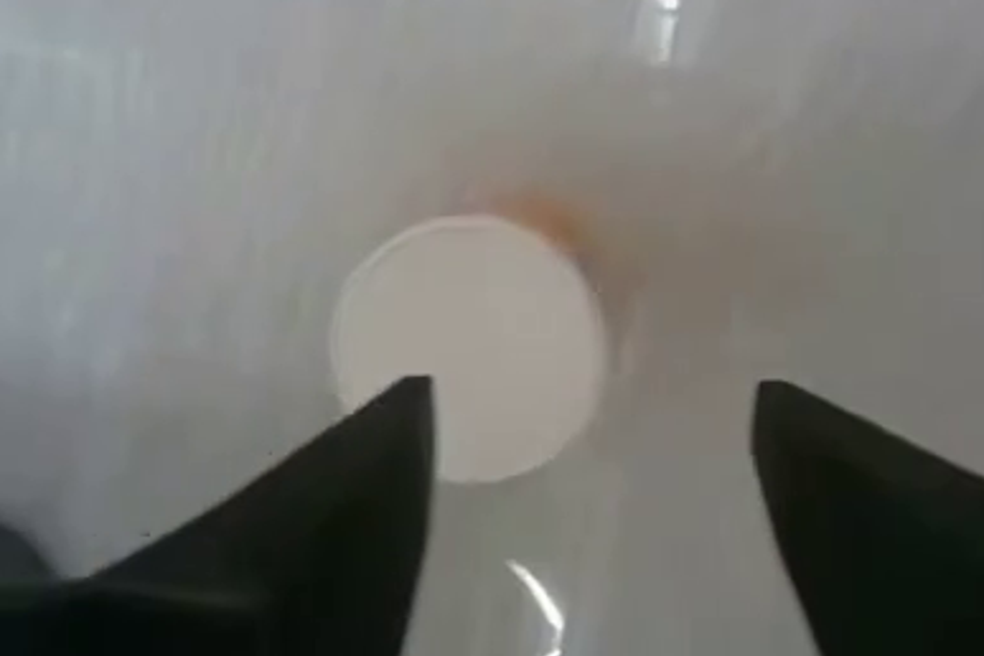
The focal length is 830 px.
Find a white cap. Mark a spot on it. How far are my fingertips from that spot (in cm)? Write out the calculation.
Where the fingertips would meet: at (600, 414), depth: about 11.0 cm
White cap: at (469, 311), depth: about 14.6 cm
Forward = object depth - fingertip depth = 14.6 - 11.0 = 3.6 cm
Right of the fingertips: about -2.0 cm
Down from the fingertips: about -1.2 cm
Straight-line distance = sqrt(forward^2 + right^2 + down^2) = sqrt(3.6^2 + (-2.0)^2 + (-1.2)^2) = 4.3 cm
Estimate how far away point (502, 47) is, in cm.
19.8
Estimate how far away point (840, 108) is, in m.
0.199
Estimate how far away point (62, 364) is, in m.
0.219
